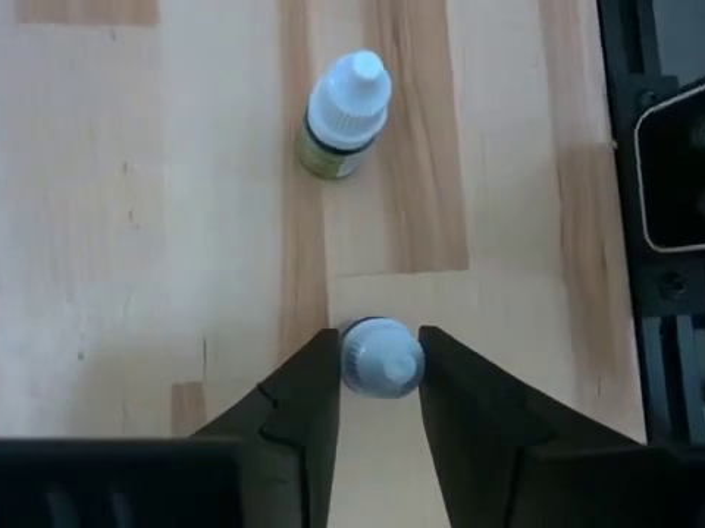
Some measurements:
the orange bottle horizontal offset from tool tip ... left: 0.2 cm
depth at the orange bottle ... 9.3 cm
